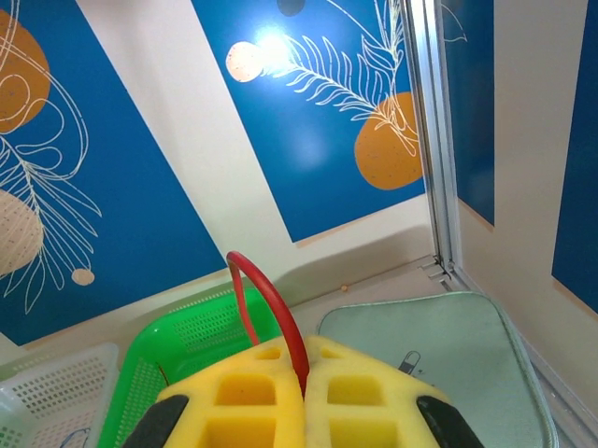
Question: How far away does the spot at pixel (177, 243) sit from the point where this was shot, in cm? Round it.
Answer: 61

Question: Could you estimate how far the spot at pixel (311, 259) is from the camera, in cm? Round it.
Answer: 68

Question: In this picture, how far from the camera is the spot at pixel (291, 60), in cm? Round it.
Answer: 50

